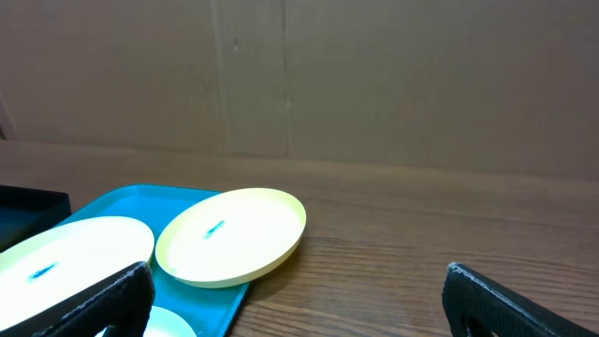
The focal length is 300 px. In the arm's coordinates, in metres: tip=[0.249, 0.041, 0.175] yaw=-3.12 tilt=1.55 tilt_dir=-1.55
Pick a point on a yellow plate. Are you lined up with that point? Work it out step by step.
Yellow plate: pixel (231, 238)
Going straight down, the gripper lands: below the picture
Offset right in the picture: about -0.091 m
Offset up in the picture: about 0.248 m
Picture right, in the arm's axes = (cos(yaw), sin(yaw)) = (cos(-3.12), sin(-3.12)) = (-1.000, -0.022)
Picture up, in the arm's axes = (-sin(yaw), cos(yaw)) = (0.022, -1.000)
Move = offset right * picture right + offset up * picture up = -0.091 * (-1.000, -0.022) + 0.248 * (0.022, -1.000) = (0.096, -0.246) m
Goal = tip + move = (0.249, 0.041) + (0.096, -0.246) = (0.345, -0.205) m
Distance to move = sqrt(0.096^2 + (-0.246)^2) = 0.264 m
Lined up (within 0.02 m)? 0.264 >= 0.02, so no
